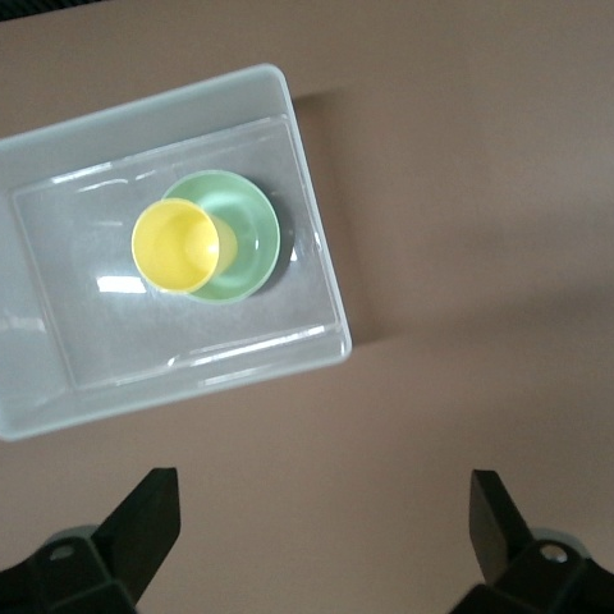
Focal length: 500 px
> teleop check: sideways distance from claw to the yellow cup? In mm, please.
That's 153 mm to the left.
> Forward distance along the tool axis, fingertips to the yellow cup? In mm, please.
Still 309 mm.
